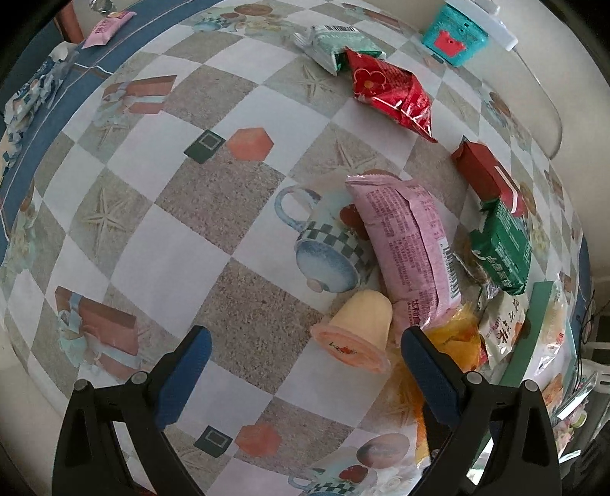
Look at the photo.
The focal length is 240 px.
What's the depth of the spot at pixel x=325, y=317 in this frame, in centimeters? 13.9 cm.
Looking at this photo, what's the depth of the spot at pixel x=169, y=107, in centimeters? 14.1 cm.
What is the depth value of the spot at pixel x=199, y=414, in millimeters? 114 mm.
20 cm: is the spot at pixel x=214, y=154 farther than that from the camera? Nope.
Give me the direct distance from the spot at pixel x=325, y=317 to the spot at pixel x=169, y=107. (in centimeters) 19.7 cm.
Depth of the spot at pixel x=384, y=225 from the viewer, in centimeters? 12.1 cm.
